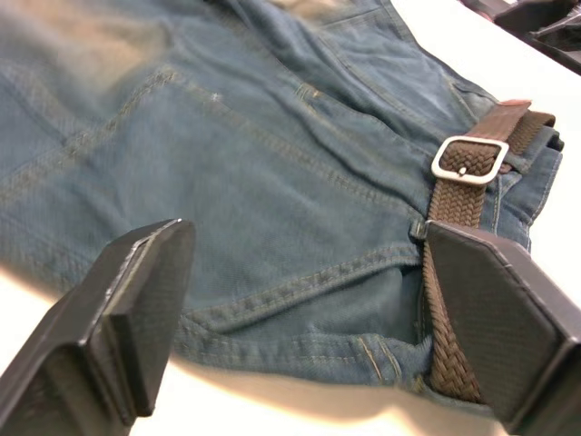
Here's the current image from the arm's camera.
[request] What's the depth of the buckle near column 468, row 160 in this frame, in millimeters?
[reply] Maybe 247 millimeters.
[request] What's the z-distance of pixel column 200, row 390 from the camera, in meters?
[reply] About 0.138 meters.
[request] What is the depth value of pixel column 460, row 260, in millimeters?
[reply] Depth: 83 millimeters.
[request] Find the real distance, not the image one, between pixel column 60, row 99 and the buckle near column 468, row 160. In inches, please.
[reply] Around 10.4 inches, point to point.
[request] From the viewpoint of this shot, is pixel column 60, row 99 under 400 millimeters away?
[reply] yes
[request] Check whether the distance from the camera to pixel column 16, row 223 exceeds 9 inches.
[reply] no
